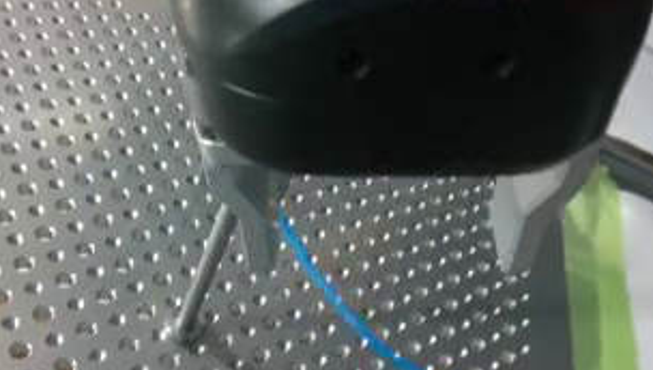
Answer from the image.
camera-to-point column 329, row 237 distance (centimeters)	39
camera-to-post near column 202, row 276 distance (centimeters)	28
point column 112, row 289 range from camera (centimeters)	32
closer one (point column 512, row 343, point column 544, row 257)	point column 512, row 343
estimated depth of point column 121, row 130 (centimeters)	39
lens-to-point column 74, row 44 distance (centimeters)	42
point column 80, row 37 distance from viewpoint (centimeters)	42
